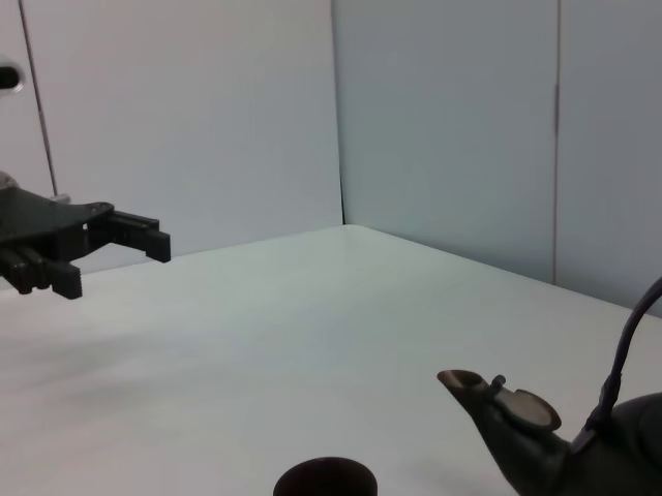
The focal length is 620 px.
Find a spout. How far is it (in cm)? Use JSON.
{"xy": [515, 423], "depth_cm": 25.0}
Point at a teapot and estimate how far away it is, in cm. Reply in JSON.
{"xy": [612, 459], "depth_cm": 22.7}
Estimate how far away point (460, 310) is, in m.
0.596
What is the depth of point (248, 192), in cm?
87.6
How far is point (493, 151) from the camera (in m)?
0.699
